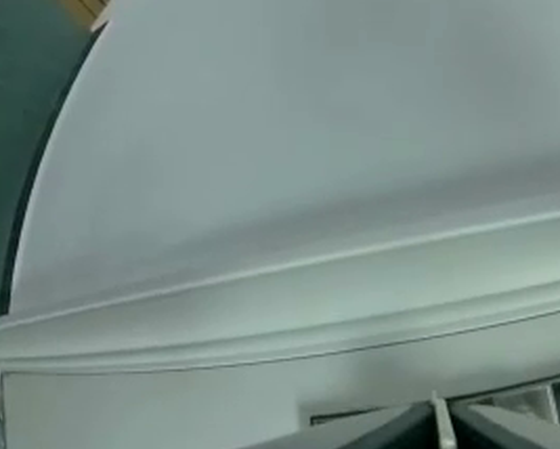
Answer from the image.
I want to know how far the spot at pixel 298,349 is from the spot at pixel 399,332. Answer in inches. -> 4.0 inches
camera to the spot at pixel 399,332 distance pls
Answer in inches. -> 10.4 inches
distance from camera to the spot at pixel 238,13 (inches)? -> 25.4 inches
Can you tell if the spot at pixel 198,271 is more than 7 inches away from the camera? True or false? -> true
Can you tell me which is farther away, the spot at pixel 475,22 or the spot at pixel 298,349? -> the spot at pixel 475,22
